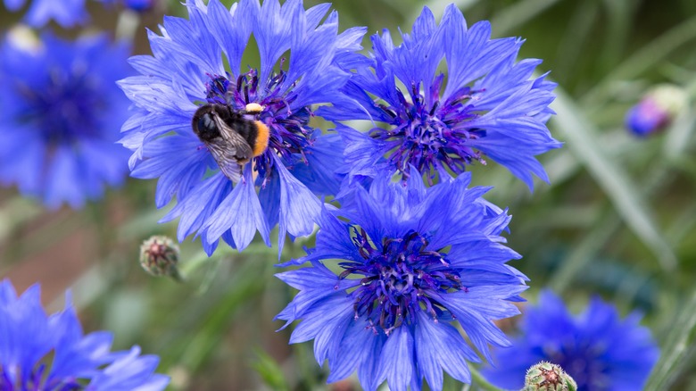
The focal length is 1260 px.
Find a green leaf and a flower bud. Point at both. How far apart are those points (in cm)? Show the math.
Green leaf: at (609, 176), depth ≈ 27.1 cm
Flower bud: at (656, 110), depth ≈ 28.8 cm
Difference across the image ≈ 2.1 cm
Depth difference = 28.8 - 27.1 = 1.7 cm
Distance = √(difference across the image² + depth difference²) = √(2.1² + 1.7²) = 2.7 cm
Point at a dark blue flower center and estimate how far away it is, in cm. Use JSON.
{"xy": [399, 279], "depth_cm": 20.8}
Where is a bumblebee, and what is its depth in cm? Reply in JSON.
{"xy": [231, 136], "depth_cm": 20.3}
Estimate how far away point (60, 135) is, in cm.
36.6
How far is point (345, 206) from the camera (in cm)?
19.8
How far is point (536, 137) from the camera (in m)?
0.203
